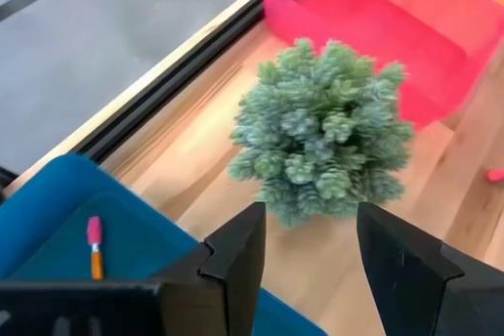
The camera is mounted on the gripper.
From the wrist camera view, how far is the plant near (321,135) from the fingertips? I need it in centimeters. About 10.2 centimeters
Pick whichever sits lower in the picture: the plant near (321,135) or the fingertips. The fingertips
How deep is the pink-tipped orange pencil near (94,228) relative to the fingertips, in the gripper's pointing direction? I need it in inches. About 5.6 inches
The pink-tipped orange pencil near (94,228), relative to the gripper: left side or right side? Left
